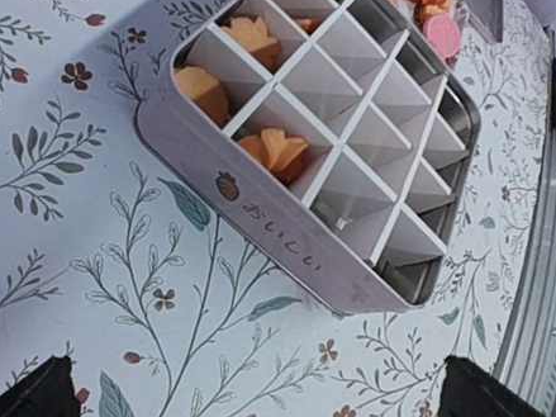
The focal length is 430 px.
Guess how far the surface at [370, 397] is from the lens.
It's about 255 mm away.

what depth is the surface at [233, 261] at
It's 229 mm away.

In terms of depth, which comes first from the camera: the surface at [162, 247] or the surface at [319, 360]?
Closer: the surface at [162, 247]

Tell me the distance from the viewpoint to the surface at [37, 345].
It's about 167 mm away.

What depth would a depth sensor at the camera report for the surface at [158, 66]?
Estimated at 230 mm.

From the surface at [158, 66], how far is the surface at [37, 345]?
Looks like 161 mm.

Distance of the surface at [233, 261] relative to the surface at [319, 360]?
79 mm

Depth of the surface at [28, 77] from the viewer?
188 mm from the camera.

